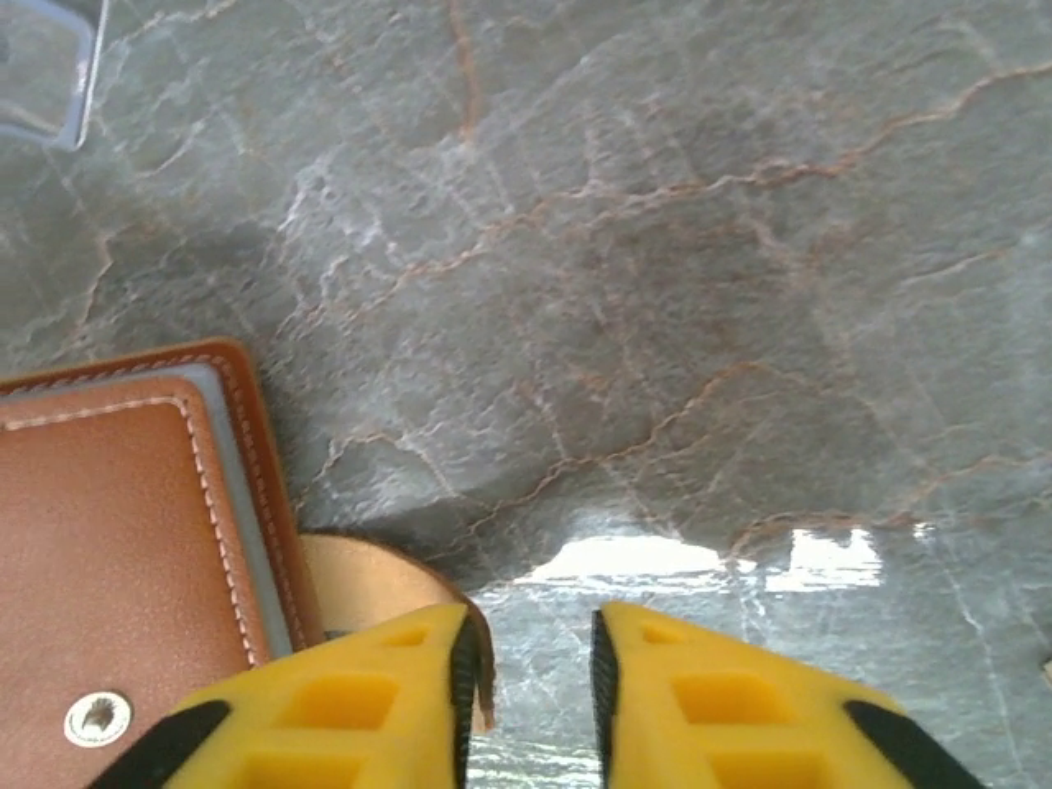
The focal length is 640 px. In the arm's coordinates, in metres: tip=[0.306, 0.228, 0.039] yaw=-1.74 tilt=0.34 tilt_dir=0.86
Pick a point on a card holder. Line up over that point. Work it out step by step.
Card holder: pixel (115, 559)
Going straight down, the gripper lands at: (572, 552)
Offset right in the image ≈ -0.066 m
Offset up in the image ≈ 0.006 m
Image right, in the arm's axes = (cos(yaw), sin(yaw)) = (cos(-1.74), sin(-1.74)) = (-0.168, -0.986)
Image up, in the arm's axes = (-sin(yaw), cos(yaw)) = (0.986, -0.168)
Move = offset right × image right + offset up × image up = -0.066 × (-0.168, -0.986) + 0.006 × (0.986, -0.168) = (0.017, 0.064) m
Goal = tip + move = (0.306, 0.228) + (0.017, 0.064) = (0.323, 0.292) m
Distance to move = √(0.017² + 0.064²) = 0.066 m
Lined up already (within 0.02 m)? 0.066 ≥ 0.02, so no
